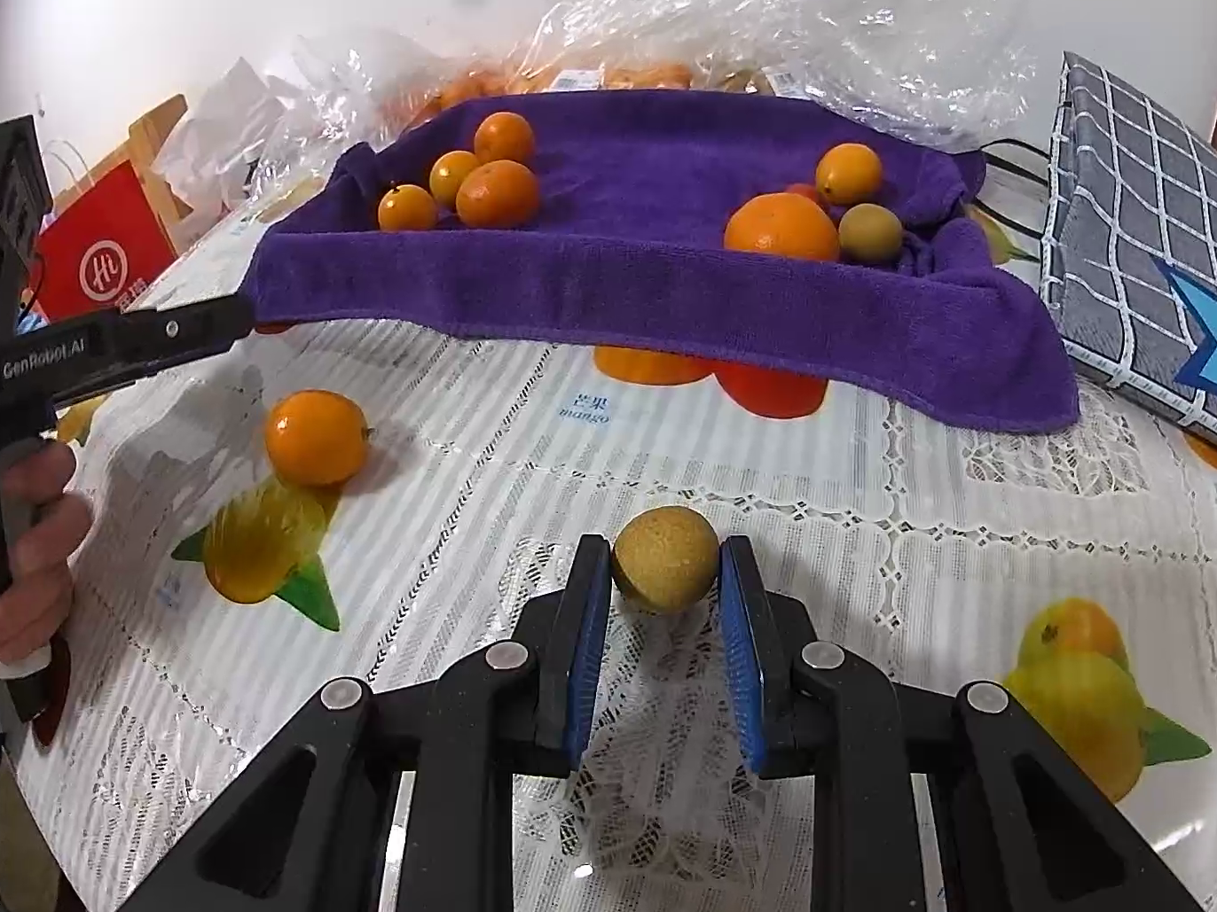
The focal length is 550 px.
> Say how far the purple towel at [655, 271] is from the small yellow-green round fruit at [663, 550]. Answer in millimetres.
~99 millimetres
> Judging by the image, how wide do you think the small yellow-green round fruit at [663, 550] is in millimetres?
~22 millimetres
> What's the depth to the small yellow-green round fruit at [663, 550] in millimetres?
~108 millimetres
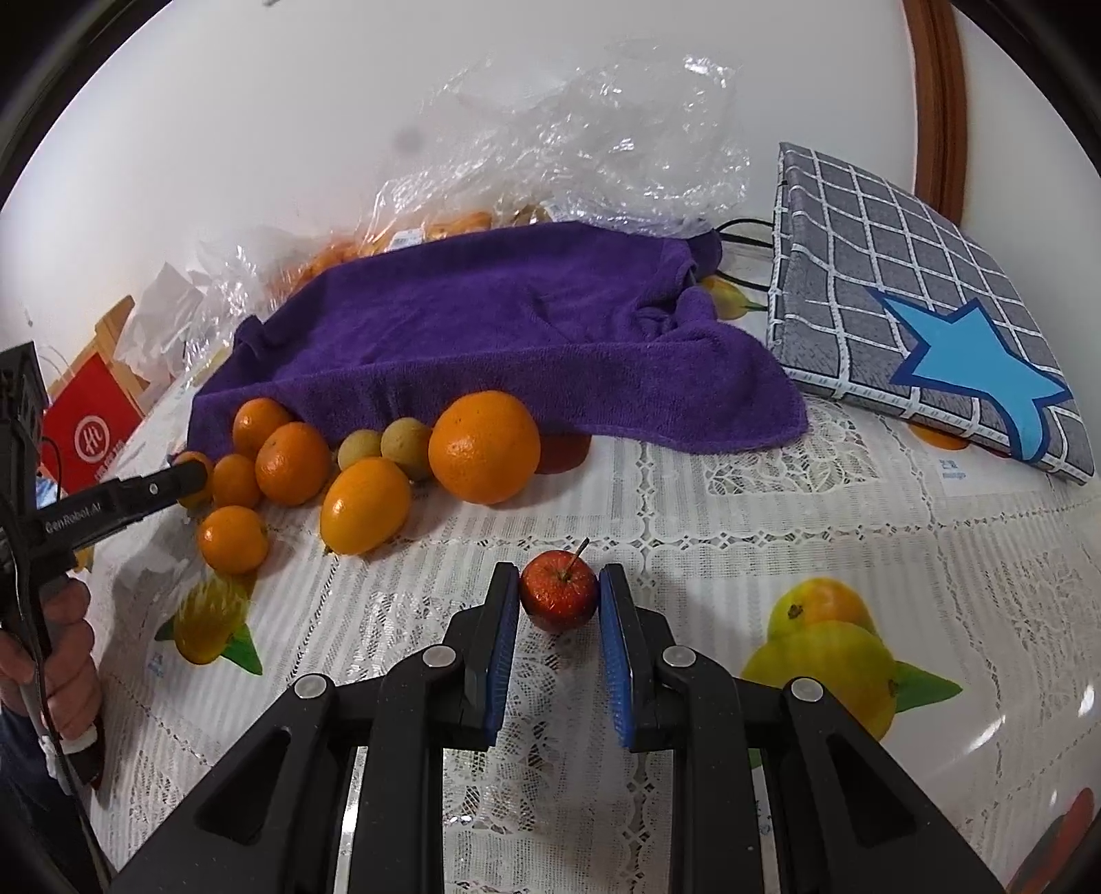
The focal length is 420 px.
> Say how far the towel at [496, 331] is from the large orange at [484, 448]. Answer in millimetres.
~130 millimetres
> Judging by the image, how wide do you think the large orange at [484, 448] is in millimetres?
~43 millimetres
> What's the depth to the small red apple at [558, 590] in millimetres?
~110 millimetres
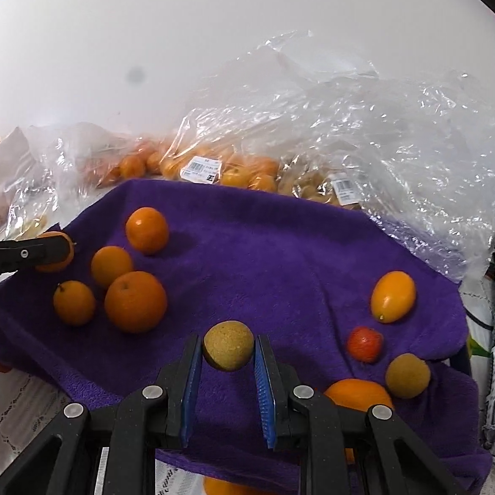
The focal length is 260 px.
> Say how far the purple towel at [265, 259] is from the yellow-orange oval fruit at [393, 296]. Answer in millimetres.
~105 millimetres
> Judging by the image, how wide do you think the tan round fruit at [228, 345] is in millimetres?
~23 millimetres
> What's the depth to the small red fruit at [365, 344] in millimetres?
~132 millimetres
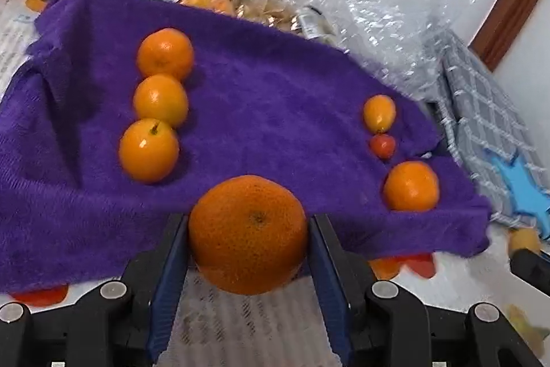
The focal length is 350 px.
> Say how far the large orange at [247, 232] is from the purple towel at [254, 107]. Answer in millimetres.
~178 millimetres
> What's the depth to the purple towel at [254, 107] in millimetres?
~274 millimetres
